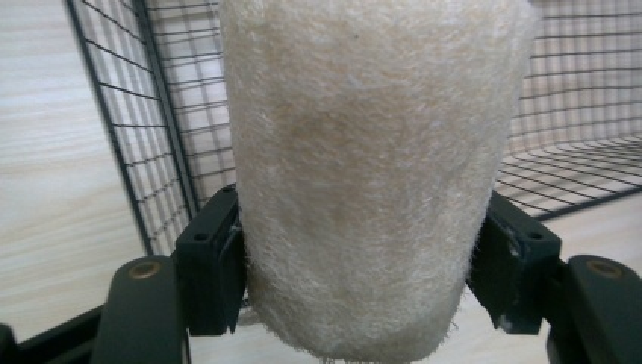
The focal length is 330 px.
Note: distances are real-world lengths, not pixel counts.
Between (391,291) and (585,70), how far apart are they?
0.273 meters

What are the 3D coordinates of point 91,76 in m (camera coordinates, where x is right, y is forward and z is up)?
(-0.070, 0.100, 0.032)

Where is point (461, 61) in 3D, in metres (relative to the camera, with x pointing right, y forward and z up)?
(0.020, 0.047, 0.017)

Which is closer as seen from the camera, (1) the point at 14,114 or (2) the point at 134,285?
(2) the point at 134,285

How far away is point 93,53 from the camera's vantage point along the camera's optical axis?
0.169 metres

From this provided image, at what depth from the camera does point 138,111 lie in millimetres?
177

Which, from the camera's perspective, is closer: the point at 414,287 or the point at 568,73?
the point at 414,287

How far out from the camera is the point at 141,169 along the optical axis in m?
0.182

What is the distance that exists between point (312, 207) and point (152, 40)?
0.540 feet

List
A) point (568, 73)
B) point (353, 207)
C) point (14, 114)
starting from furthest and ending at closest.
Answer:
point (568, 73) → point (14, 114) → point (353, 207)

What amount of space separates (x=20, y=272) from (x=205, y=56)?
0.153 metres

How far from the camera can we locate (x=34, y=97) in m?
0.165

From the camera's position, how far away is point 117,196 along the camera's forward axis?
0.593 feet

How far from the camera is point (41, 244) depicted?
0.578 ft

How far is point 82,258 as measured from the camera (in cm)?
18.2

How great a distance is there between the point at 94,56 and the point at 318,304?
0.589 feet

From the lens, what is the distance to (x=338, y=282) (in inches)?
2.48

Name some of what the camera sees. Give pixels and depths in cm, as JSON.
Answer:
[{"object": "roll", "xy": [364, 175], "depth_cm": 5.2}]
